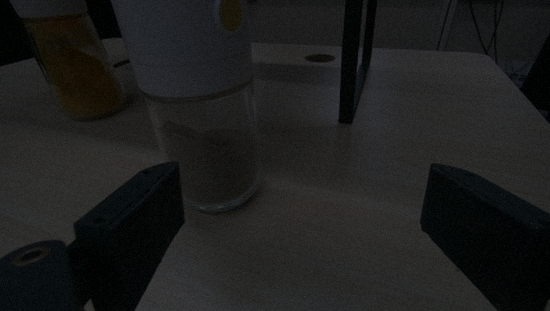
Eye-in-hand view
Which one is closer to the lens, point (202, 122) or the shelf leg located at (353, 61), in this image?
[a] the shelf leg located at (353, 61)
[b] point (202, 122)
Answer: [b] point (202, 122)
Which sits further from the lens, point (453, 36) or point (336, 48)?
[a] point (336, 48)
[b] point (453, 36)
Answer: [b] point (453, 36)
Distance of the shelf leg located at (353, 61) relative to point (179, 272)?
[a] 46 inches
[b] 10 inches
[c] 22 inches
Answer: [b] 10 inches
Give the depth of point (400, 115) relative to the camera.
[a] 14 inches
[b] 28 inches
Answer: [a] 14 inches
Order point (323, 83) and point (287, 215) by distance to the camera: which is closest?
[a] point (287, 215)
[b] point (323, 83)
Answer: [a] point (287, 215)
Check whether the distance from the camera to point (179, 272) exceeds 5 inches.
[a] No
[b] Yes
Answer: [b] Yes
